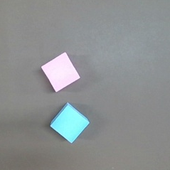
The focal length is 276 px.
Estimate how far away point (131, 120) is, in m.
0.64
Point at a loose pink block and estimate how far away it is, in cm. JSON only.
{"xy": [61, 71], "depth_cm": 57.2}
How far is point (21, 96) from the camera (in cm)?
64.0
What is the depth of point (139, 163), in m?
0.66
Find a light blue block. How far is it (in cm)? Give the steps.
Pixel: (68, 122)
Edges: (59, 135), (79, 112)
Span in the image = sqrt((79 - 59)^2 + (135 - 112)^2) = 30 px
Actual span: about 6.4 cm
Distance from the camera = focal length * actual span / span in the image = 276 * 6.4 / 30 = 58.9 cm
